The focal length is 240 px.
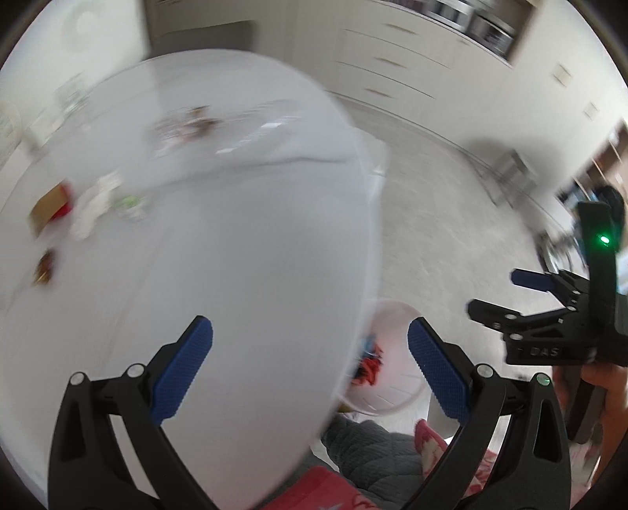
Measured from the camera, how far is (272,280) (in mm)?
251

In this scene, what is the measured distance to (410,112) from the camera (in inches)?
61.27

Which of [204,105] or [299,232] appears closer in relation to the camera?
[299,232]

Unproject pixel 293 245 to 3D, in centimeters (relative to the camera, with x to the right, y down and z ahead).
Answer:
(-1.9, -1.1, 27.0)

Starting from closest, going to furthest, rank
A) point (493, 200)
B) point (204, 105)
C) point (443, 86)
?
point (204, 105), point (443, 86), point (493, 200)

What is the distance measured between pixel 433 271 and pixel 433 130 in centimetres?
126.5

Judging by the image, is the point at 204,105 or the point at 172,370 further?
the point at 204,105

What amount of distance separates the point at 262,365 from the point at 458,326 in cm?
116.6

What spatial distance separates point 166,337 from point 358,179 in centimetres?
31.3

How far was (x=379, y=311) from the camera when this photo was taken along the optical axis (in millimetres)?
540

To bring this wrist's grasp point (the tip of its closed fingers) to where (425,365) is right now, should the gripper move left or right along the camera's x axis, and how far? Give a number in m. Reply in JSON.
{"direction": "right", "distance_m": 0.050}

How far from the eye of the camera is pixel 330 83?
5.231 feet

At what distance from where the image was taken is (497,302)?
3.631 ft

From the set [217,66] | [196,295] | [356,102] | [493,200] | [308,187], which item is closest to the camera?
[196,295]

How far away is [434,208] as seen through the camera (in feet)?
4.298

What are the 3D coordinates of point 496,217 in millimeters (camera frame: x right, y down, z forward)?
(1394, -288, 1395)

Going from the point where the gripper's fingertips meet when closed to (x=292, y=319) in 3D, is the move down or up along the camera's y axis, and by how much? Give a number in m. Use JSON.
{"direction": "down", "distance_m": 0.030}

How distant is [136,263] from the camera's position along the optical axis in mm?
236

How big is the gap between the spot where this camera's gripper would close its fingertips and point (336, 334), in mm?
118

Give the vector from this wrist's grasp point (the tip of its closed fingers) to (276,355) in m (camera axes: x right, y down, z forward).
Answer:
(-0.032, 0.063, 0.090)

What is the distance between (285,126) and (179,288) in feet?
0.956

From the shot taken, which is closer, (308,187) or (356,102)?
(308,187)

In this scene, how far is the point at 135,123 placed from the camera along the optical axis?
33.8 cm

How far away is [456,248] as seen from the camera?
121.5 centimetres

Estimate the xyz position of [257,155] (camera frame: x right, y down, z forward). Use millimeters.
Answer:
(-75, -143, 320)

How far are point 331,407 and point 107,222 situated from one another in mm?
367

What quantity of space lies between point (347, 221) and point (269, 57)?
2.055m
